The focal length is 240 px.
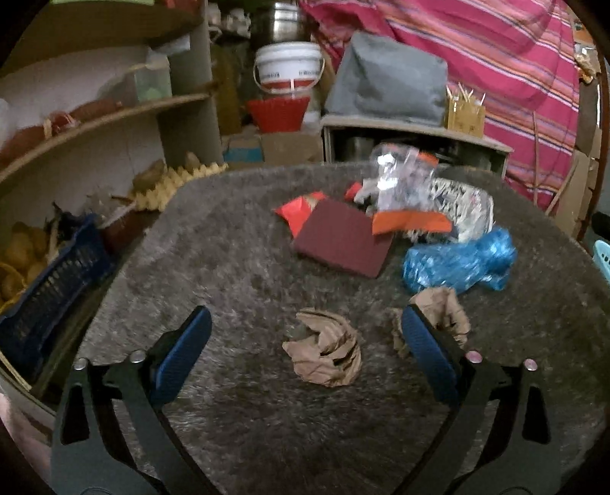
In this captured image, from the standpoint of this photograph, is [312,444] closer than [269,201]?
Yes

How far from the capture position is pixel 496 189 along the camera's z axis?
1.173 ft

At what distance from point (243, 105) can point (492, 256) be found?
1.067 metres

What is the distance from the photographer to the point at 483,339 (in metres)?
0.137

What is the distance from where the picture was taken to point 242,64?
2.665 ft

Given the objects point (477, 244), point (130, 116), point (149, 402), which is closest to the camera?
point (149, 402)

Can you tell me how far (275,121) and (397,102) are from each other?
1.500ft

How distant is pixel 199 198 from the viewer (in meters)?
0.367

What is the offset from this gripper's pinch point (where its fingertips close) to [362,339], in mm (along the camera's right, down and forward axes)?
(42, 35, 28)

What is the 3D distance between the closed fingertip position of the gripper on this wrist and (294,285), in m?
0.077

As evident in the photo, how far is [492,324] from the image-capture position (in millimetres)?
145

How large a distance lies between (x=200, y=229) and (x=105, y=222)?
29.7 cm

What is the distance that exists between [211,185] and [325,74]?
82.5 cm

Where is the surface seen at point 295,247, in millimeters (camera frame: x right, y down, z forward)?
(-9, 3, 222)

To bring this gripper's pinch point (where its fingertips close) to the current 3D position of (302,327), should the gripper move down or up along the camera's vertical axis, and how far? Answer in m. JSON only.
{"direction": "down", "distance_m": 0.029}

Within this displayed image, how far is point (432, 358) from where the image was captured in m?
0.074

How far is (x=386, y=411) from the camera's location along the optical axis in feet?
0.366

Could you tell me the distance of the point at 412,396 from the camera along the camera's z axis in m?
0.117

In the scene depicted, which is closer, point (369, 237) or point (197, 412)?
point (197, 412)

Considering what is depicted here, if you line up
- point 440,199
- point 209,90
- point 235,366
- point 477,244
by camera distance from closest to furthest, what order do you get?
point 235,366
point 477,244
point 440,199
point 209,90

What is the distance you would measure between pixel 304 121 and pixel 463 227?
0.816 m

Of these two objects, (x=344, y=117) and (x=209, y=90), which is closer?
(x=209, y=90)

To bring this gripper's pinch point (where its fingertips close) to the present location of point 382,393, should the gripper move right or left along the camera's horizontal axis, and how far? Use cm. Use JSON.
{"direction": "right", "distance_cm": 5.0}

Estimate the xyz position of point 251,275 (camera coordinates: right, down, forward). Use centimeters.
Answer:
(-5.1, 3.0, 21.9)

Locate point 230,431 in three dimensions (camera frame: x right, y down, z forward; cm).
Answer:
(-4.5, 11.5, 10.4)

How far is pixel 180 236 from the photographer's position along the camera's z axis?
0.281 meters

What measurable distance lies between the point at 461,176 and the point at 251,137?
2.066ft
